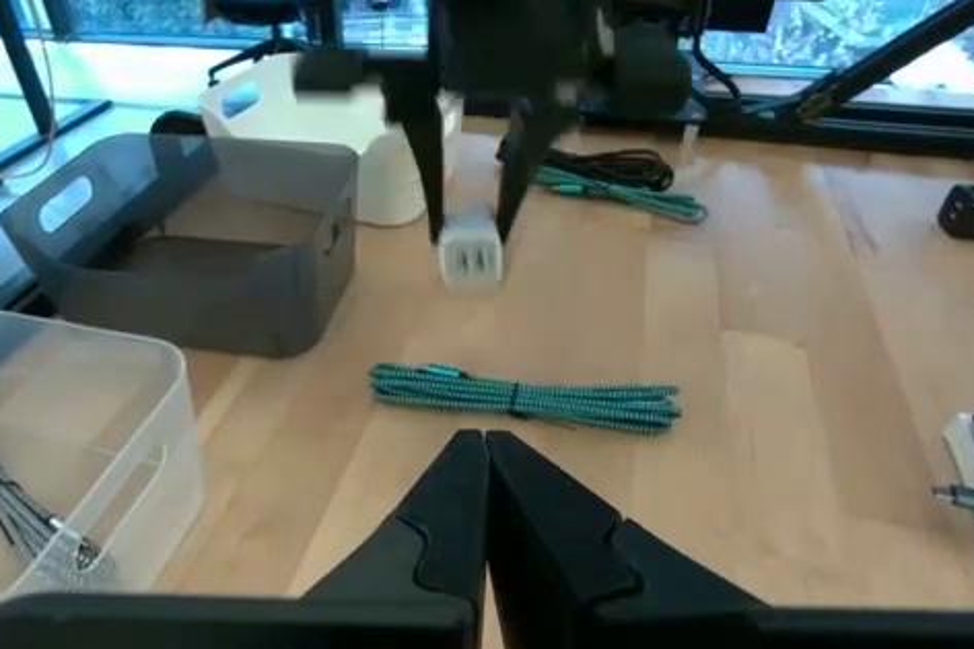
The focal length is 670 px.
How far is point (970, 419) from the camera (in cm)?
33.3
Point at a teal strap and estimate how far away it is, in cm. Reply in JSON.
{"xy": [631, 408], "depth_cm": 35.3}
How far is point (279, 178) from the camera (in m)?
0.49
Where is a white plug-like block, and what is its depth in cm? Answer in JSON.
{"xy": [470, 252], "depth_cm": 35.3}
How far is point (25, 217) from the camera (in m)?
0.41
